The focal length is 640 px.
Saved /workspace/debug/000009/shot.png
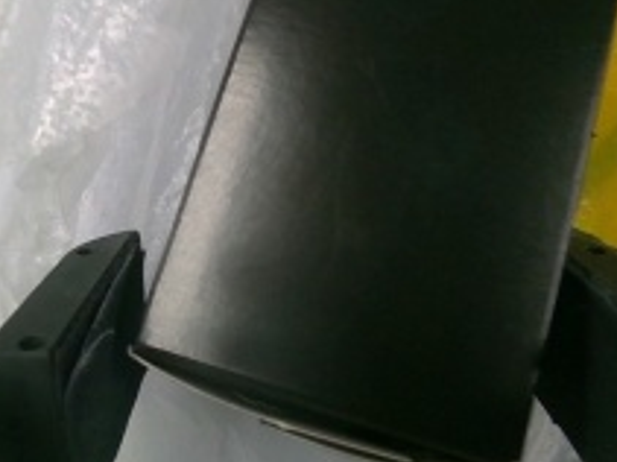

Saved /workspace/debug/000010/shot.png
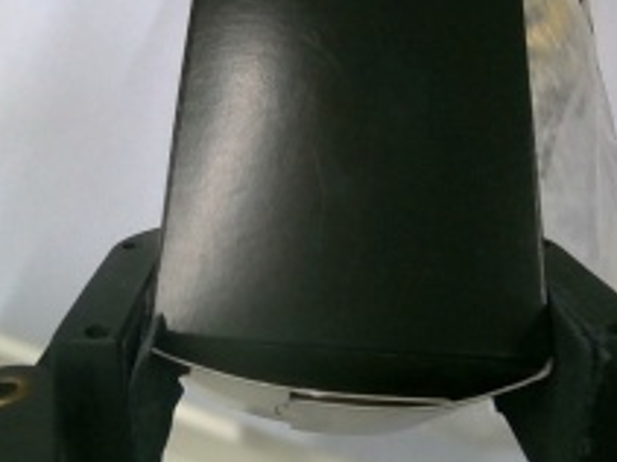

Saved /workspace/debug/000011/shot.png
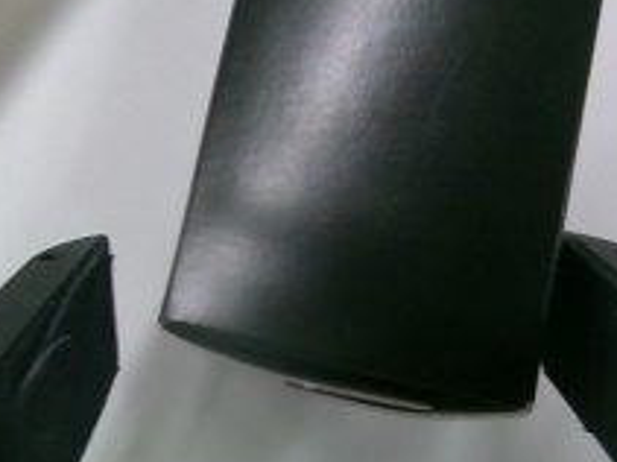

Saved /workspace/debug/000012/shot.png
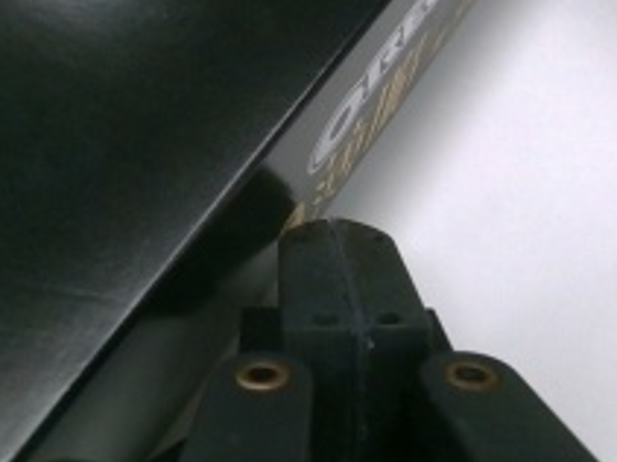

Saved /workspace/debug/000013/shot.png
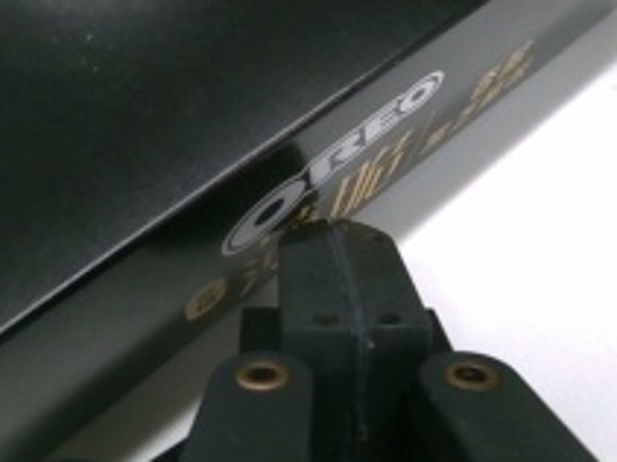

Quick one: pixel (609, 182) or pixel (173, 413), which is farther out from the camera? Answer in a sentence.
Pixel (609, 182) is farther.

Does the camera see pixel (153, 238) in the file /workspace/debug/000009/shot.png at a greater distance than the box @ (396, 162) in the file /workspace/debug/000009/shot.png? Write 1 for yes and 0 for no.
1

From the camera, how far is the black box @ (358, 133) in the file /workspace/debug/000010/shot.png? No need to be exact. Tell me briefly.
Depth: 3 inches.

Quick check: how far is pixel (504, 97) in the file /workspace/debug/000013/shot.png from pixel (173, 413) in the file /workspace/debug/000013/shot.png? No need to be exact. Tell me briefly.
4 inches

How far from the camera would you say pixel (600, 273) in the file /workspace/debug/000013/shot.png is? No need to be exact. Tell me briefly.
Somewhere near 5 inches.

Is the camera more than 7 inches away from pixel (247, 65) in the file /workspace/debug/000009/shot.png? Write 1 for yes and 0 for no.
0

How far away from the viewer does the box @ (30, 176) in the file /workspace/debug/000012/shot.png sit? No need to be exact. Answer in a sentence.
It's 3 inches away.

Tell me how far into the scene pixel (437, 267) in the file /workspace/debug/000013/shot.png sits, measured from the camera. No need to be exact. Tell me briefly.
Roughly 5 inches.

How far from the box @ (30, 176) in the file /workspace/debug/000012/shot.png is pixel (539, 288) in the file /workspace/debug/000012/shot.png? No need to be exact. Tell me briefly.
Straight line: 4 inches.

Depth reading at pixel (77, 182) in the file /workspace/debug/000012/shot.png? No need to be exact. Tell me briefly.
About 3 inches from the camera.

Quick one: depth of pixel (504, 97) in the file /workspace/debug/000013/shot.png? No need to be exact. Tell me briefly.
Looks like 6 inches.

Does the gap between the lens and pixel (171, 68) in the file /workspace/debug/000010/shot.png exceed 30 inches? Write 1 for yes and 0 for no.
0

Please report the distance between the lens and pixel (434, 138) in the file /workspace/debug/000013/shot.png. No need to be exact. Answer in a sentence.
The depth is 5 inches.

